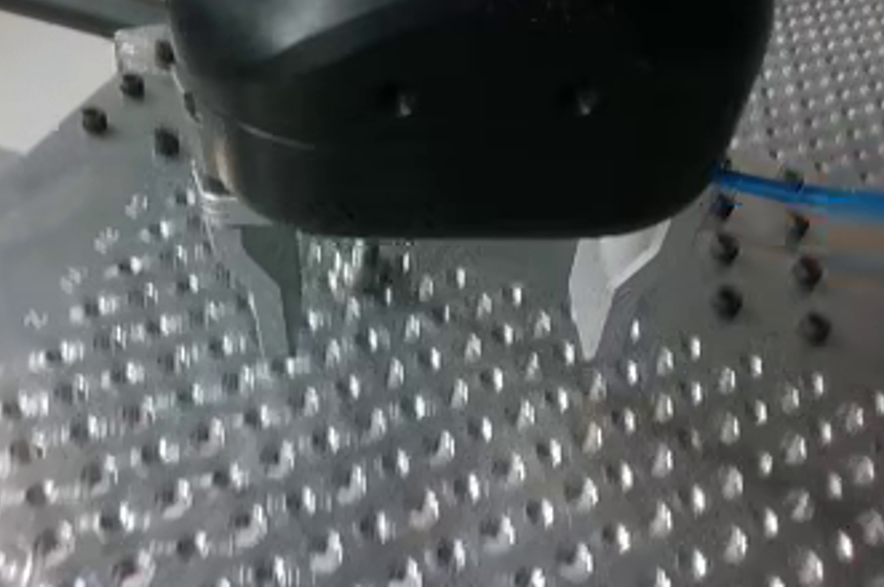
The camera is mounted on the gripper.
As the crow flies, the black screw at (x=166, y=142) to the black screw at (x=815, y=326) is 9.5 inches.
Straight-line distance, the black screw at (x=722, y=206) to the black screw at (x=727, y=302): 2.4 inches.
